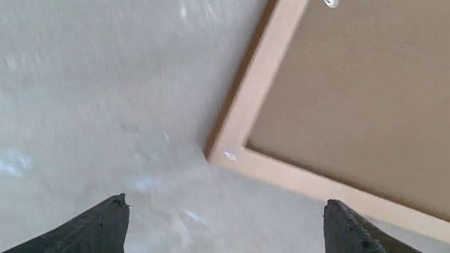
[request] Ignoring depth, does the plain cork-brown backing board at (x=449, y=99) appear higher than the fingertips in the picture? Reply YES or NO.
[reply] YES
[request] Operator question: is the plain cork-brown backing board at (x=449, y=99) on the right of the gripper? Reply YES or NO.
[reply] YES
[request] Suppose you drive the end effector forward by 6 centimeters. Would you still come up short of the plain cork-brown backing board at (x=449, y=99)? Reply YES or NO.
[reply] YES
